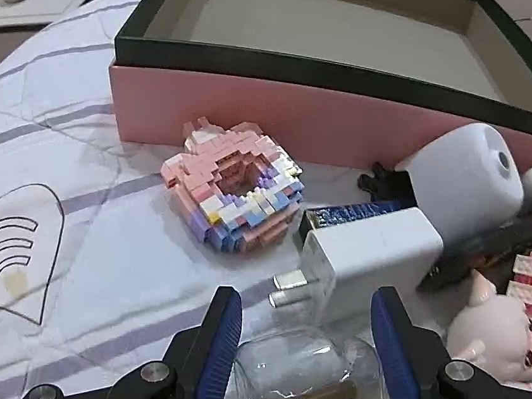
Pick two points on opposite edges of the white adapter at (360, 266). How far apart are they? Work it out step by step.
Actual size ≈ 6.6 cm
Edge pixels: (275, 286), (443, 248)
Apparent size = sqrt((443 - 275)^2 + (286 - 248)^2) = 172 px
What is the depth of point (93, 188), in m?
0.161
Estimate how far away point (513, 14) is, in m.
1.172
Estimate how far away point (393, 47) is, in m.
0.301
